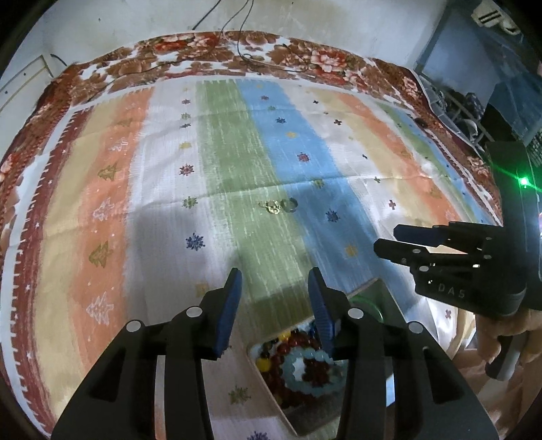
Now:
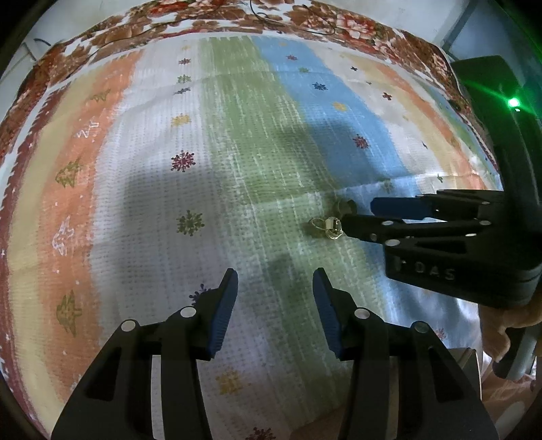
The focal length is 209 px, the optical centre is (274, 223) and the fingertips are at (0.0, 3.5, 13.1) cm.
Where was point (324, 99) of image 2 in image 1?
[281, 129]
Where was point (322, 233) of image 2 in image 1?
[266, 210]
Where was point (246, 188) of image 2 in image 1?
[222, 185]
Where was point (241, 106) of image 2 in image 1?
[223, 137]
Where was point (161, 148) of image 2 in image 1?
[173, 161]
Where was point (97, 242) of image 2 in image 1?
[131, 211]
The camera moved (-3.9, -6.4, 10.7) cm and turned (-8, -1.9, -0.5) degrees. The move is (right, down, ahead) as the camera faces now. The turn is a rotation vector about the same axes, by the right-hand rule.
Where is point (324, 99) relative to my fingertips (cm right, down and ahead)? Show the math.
Match in image 1: (281, 129)
Lens distortion: too large to triangulate
Estimated depth ≈ 23.9 cm
Right of the camera ≈ 6.7 cm
Down from the camera ≈ -16.8 cm
Offset = (right, down, depth) - fingertips = (6.7, -16.8, 23.9) - (0.0, 3.5, 13.1) = (6.7, -20.3, 10.8) cm
Between the fingers? no
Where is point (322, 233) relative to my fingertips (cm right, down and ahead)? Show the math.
Match in image 1: (266, 210)
Lens distortion: small
With the camera's turn undone = (266, 210) rotated by (8, 1.9, 0.5) degrees = (273, 180)
Shift in y = 180 - 233 = -53 px
Pixels from centre = 180 - 223 = -43 px
Depth = (focal length · move down - pixels from centre · move ahead) / shift = (209 · (-6.4) - (-43) · 10.7) / (-53) = (-1337.6 - (-460.1)) / (-53) = -877.5 / (-53) = 16.6 cm
Right of the camera = (x - centre x) · depth / focal length = (322 - 274) · 16.6 / 209 = 3.8 cm
Down from the camera = (y - centre y) · depth / focal length = (233 - 223) · 16.6 / 209 = 0.8 cm
Offset = (right, down, depth) - fingertips = (3.8, 0.8, 16.6) - (0.0, 3.5, 13.1) = (3.8, -2.7, 3.5) cm
Between the fingers? no
